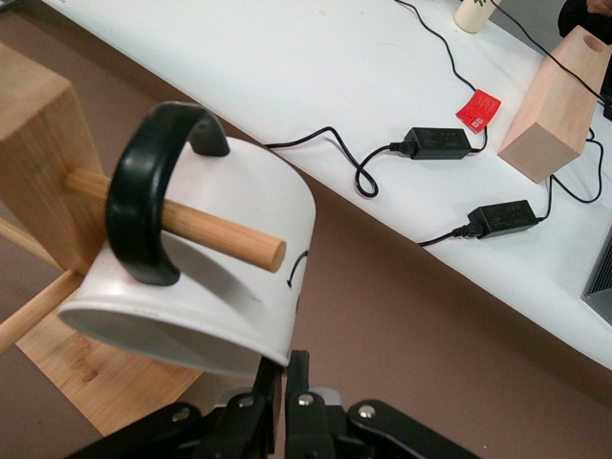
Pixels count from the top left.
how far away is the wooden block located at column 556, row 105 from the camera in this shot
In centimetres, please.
Estimated at 65.7 cm.

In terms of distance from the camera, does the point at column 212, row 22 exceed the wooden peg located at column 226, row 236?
yes

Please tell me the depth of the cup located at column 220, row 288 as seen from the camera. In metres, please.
0.123 m or so.

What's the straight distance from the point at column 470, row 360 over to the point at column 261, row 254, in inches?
Roughly 18.5 in in a straight line.

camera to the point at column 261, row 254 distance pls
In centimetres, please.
The depth is 9.4 cm.

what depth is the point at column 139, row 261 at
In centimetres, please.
Close to 10.0 cm.

